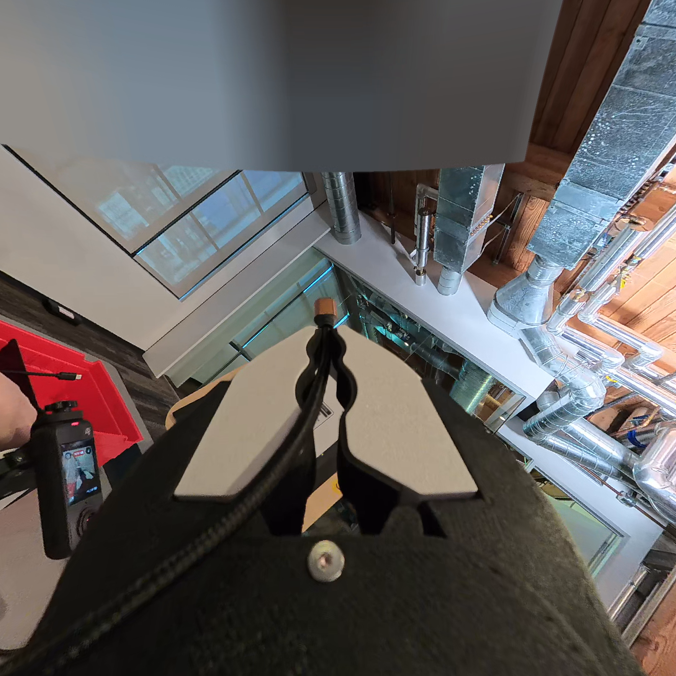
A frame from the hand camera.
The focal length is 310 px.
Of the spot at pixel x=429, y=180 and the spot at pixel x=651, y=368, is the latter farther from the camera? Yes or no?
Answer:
no
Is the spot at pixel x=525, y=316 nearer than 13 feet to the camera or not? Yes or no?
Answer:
yes
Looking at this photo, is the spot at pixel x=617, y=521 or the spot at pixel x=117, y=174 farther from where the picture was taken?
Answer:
The spot at pixel x=617, y=521 is further away.
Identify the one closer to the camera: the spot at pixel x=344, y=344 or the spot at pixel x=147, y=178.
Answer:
It looks like the spot at pixel x=344, y=344 is nearer.
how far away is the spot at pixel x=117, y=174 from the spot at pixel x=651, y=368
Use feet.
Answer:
~14.6 feet
